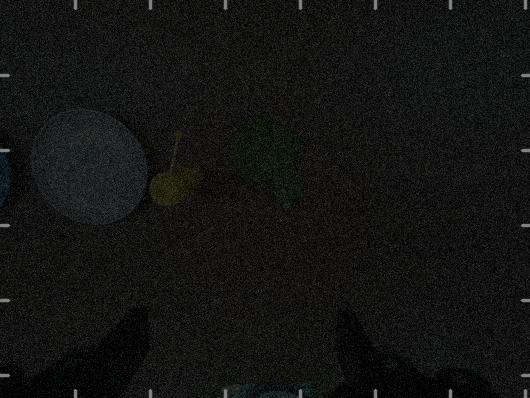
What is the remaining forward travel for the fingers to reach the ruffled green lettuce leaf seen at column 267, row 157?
40.2cm
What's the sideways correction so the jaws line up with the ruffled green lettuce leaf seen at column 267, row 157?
right 1.6cm
